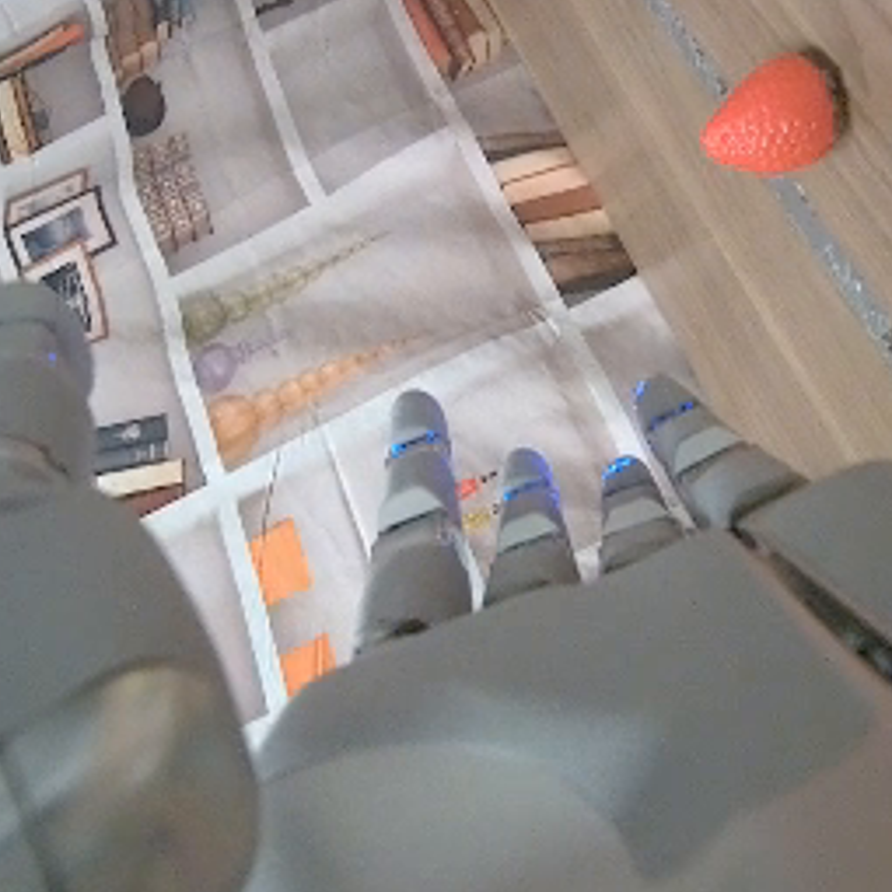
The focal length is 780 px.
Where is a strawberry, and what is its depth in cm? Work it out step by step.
Position in the image: (771, 131)
Opposite edges: (742, 83), (816, 157)
Span in the image = √((816 − 742)² + (157 − 83)²) = 105 px
Real span ≈ 3.7 cm
Depth = focal length × real span / span in the image = 780 × 3.7 / 105 = 27.5 cm
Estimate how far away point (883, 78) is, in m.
0.266
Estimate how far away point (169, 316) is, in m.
0.709
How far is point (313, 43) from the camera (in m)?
0.808
